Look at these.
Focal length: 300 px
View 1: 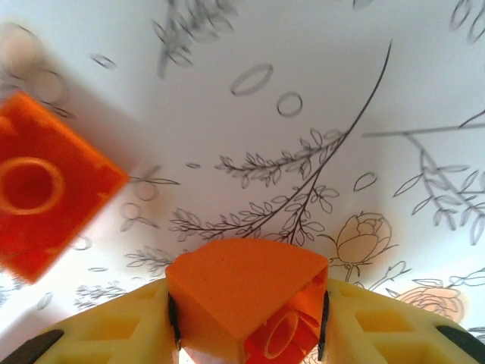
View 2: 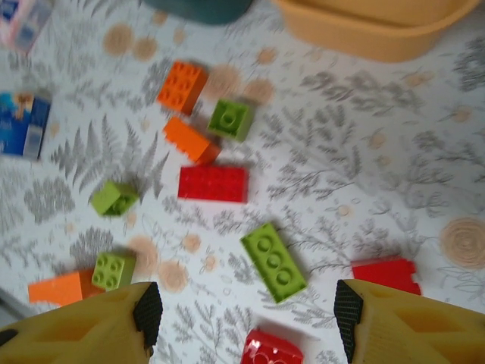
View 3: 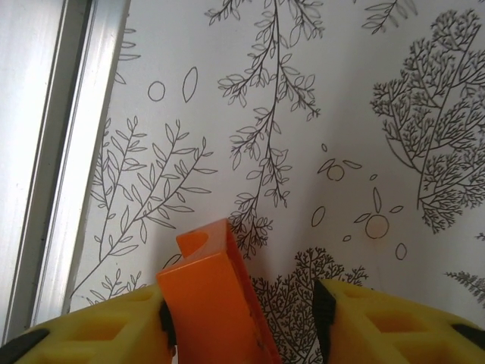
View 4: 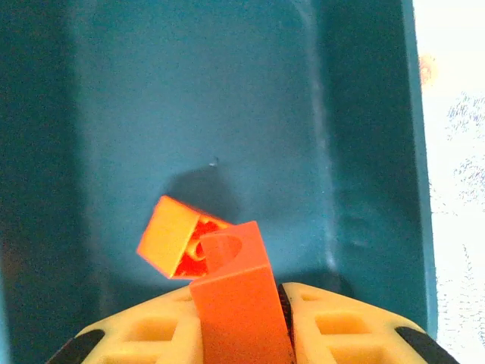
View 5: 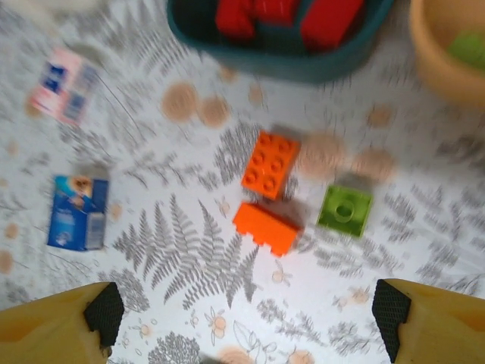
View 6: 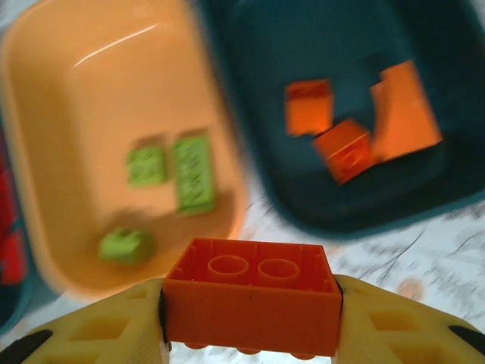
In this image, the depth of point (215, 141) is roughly 0.265 meters.
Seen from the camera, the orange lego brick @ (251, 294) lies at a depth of 0.072 meters.
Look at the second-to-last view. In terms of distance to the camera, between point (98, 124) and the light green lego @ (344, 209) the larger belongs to point (98, 124).
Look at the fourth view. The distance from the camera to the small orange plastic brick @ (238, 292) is 0.067 meters.
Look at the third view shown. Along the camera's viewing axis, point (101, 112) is 0.097 meters out.
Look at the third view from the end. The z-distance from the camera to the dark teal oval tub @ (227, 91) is 0.169 meters.
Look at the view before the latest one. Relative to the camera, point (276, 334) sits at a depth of 0.237 meters.
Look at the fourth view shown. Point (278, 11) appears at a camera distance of 0.173 meters.
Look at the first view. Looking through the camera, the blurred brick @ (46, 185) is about 0.071 meters away.
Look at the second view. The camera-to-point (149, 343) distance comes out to 0.083 meters.
